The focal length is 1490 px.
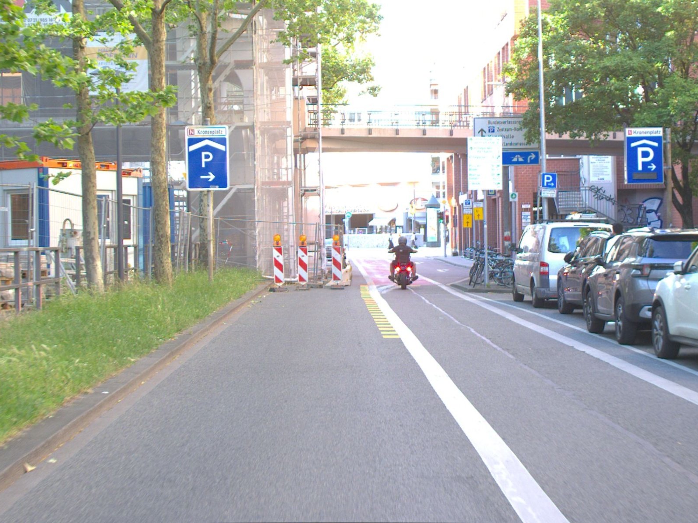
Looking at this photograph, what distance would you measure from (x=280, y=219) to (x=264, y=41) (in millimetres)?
5724

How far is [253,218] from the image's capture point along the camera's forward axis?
58.3 meters

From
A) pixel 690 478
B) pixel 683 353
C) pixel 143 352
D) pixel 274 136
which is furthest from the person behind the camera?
pixel 274 136

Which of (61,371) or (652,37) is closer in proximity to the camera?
(61,371)

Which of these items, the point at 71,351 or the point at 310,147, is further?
the point at 310,147

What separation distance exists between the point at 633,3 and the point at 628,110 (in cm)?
490

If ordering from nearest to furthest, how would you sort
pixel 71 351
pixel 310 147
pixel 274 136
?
pixel 71 351 < pixel 274 136 < pixel 310 147

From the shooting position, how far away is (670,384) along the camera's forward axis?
52.5ft

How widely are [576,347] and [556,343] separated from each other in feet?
3.40

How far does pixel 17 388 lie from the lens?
11.6m

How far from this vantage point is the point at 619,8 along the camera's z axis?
140ft

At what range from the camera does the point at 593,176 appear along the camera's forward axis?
73.6 m

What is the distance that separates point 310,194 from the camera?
5970 cm

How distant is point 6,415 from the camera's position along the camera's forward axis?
1083 cm

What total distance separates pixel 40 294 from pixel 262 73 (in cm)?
3264

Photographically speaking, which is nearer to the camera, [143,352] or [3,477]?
[3,477]

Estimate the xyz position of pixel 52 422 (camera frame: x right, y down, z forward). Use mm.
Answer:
(-2285, 1239, 11500)

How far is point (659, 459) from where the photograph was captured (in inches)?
415

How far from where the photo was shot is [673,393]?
590 inches

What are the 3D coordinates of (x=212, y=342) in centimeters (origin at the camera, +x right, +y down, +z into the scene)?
(-197, 117, 2158)

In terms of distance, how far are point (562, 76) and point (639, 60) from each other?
234 centimetres

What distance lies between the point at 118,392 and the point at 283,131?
35370 millimetres

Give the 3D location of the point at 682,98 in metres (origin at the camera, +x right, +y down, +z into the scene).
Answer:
(9.27, -4.49, 41.67)
